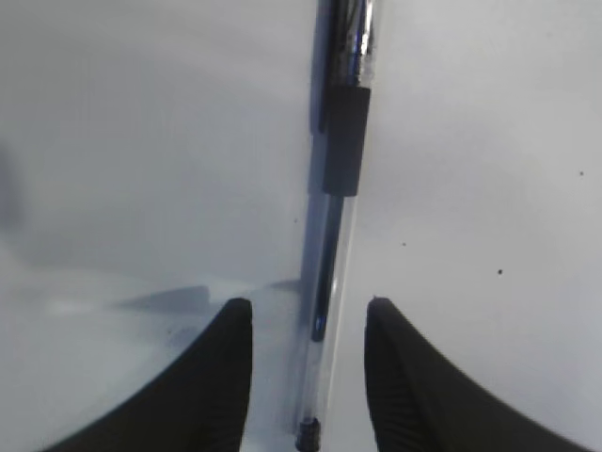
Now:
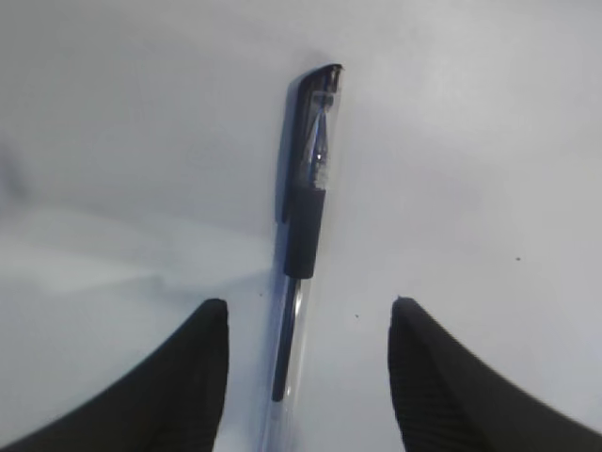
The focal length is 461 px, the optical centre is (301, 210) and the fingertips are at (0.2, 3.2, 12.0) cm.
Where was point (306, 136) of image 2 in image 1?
[347, 20]
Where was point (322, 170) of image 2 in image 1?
[367, 65]
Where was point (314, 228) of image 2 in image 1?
[358, 135]
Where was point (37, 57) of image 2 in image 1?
out of view
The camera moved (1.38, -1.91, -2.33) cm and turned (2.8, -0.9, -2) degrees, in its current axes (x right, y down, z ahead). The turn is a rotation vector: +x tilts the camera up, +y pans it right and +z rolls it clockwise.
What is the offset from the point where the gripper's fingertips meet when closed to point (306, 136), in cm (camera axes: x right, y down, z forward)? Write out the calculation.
Same point in image 1: (347, 20)
Lens distortion: small
Corrected for the turn = (347, 20) rotated by (-2.8, 0.9, 2) degrees = (360, 47)
Disparity in y = 47 - 136 = -89 px
Pixels from centre = 47 - 210 = -163 px
Depth = (focal length * move down - pixels from centre * move ahead) / disparity = (461 * (-1.91) - (-163) * (-2.33)) / (-89) = (-880.51 - 379.79) / (-89) = -1260.3 / (-89) = 14.2 cm
Right of the camera = (x - centre x) * depth / focal length = (306 - 301) * 14.2 / 461 = 0.2 cm
Down from the camera = (y - centre y) * depth / focal length = (136 - 210) * 14.2 / 461 = -2.3 cm
From the fingertips = (right, down, depth) - fingertips = (0.2, -2.3, 14.2) - (0.2, 3.2, 12.0) = (0.0, -5.5, 2.2) cm
Would closing now pinch that exact spot? no
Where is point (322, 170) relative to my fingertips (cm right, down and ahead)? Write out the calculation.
Same point in image 1: (367, 65)
Lens distortion: small
Corrected for the turn = (367, 65) rotated by (-2.8, 0.9, 2) degrees = (378, 92)
Disparity in y = 92 - 170 = -78 px
Pixels from centre = 92 - 210 = -118 px
Depth = (focal length * move down - pixels from centre * move ahead) / disparity = (461 * (-1.91) - (-118) * (-2.33)) / (-78) = (-880.51 - 274.94) / (-78) = -1155.45 / (-78) = 14.8 cm
Right of the camera = (x - centre x) * depth / focal length = (322 - 301) * 14.8 / 461 = 0.7 cm
Down from the camera = (y - centre y) * depth / focal length = (170 - 210) * 14.8 / 461 = -1.3 cm
From the fingertips = (right, down, depth) - fingertips = (0.7, -1.3, 14.8) - (0.2, 3.2, 12.0) = (0.5, -4.5, 2.8) cm
Would closing now pinch that exact spot? no
